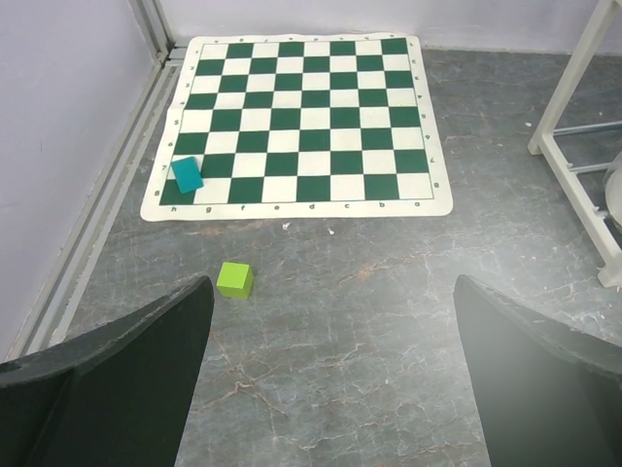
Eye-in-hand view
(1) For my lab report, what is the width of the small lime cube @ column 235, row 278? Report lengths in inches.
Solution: 1.3 inches.
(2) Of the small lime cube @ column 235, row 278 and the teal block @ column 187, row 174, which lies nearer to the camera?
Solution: The small lime cube.
